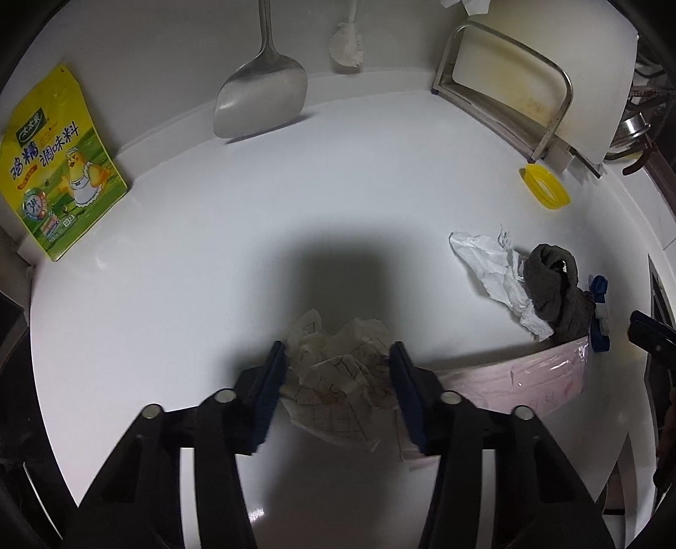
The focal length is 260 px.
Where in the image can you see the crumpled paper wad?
[338,380]

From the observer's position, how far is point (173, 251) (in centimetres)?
16.7

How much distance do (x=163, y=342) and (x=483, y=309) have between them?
8.77 inches

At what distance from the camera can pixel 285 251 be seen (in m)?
0.175

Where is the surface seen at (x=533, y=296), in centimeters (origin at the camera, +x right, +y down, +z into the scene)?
(14.6, 1.1, 15.4)

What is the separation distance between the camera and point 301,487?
0.356ft

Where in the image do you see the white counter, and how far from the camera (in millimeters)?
[178,296], 152 millimeters

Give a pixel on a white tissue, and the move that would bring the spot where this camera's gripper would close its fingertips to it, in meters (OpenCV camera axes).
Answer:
(486,262), offset (0.113, -0.050, 0.044)

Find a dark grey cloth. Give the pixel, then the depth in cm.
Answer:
(554,287), 14.1 cm

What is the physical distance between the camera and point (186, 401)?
12.3cm

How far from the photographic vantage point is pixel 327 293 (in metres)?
0.163

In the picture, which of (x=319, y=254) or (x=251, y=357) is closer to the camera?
(x=251, y=357)

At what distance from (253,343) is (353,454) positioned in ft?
0.284

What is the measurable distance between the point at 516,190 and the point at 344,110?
235 millimetres

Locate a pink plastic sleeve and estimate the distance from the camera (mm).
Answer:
[528, 380], 128 mm

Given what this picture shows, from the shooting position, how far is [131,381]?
0.399ft

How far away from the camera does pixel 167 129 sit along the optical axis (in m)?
0.188

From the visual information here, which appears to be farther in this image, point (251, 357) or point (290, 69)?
point (290, 69)

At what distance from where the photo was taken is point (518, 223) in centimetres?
21.5

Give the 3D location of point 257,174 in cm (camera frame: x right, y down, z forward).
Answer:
(-7.2, -9.6, 20.9)

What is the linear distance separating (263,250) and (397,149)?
0.588 feet

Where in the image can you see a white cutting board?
[581,56]
